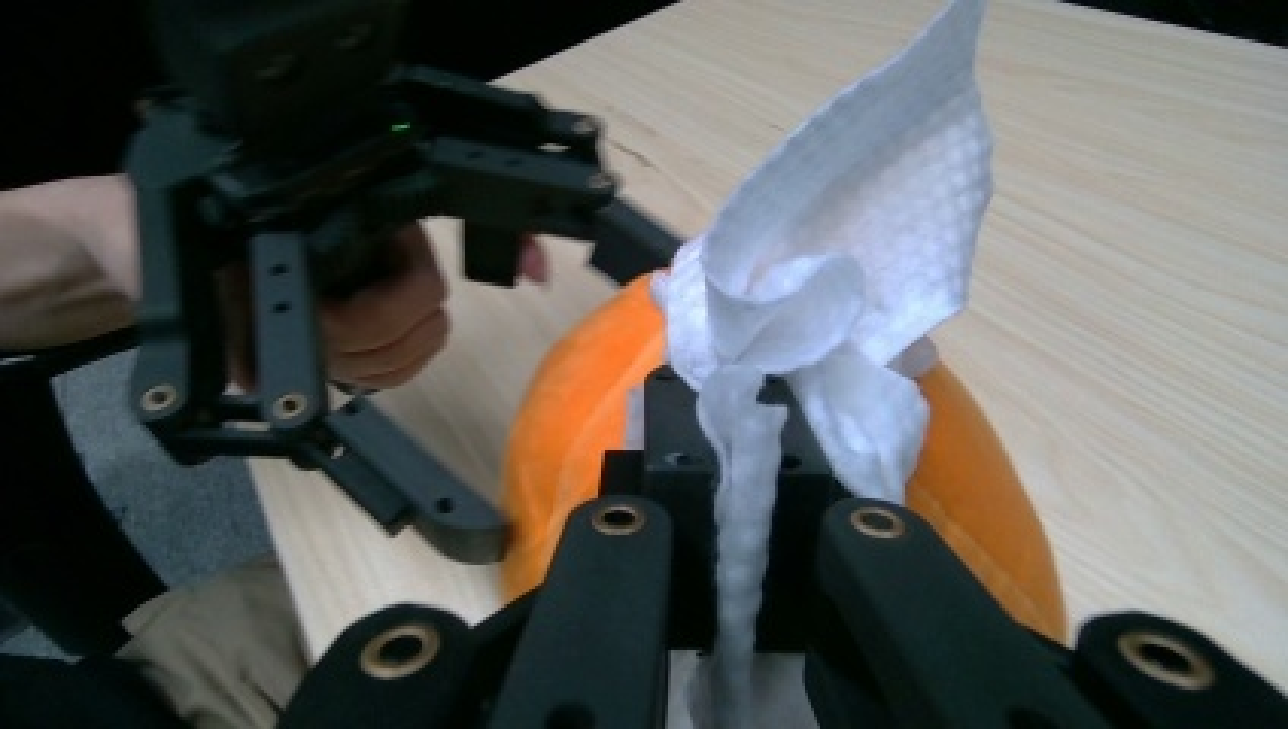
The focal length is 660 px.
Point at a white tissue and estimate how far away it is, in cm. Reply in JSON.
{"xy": [806, 293], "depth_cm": 9.4}
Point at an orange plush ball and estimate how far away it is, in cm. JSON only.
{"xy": [542, 481], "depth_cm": 11.6}
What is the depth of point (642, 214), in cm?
17.0
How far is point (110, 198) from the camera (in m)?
0.191
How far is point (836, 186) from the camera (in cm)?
9.7
